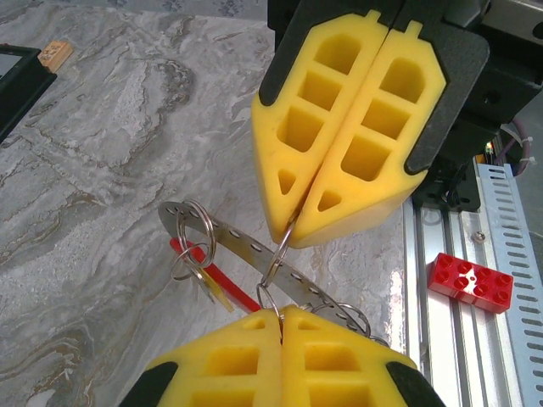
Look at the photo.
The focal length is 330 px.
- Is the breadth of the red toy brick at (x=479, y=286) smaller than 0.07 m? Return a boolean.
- True
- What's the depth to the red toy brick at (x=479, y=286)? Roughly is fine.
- Roughly 29 cm
